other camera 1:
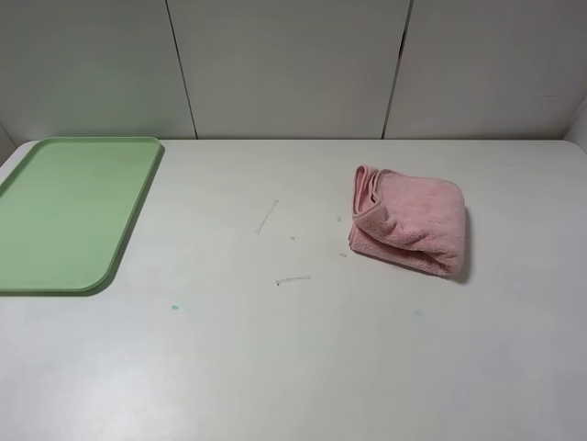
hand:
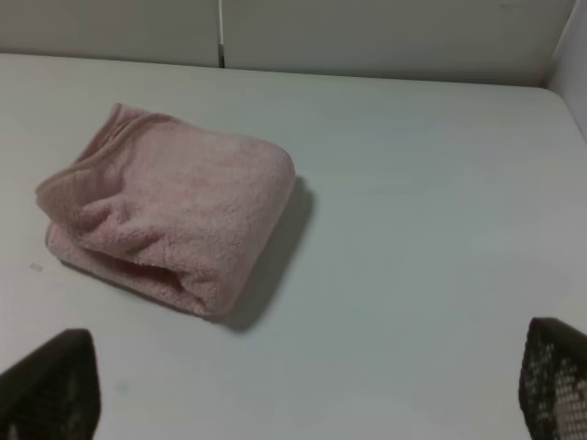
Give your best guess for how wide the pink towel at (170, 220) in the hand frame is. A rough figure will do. Approx. 16 cm
